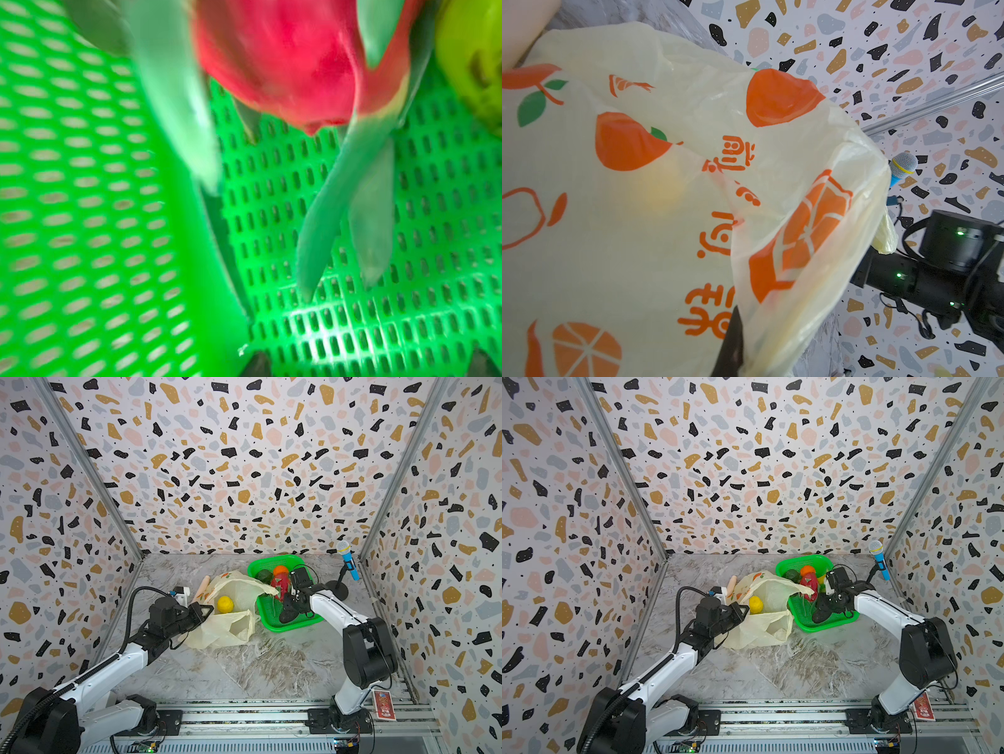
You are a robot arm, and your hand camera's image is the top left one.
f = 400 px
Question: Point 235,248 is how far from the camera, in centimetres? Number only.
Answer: 20.0

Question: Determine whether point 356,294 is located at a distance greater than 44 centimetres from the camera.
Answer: No

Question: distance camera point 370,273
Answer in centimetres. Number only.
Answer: 14.4

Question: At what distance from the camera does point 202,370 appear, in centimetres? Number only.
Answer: 19.6

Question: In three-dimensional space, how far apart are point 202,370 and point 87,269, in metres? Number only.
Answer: 0.065

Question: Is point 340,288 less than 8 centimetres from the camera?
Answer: No

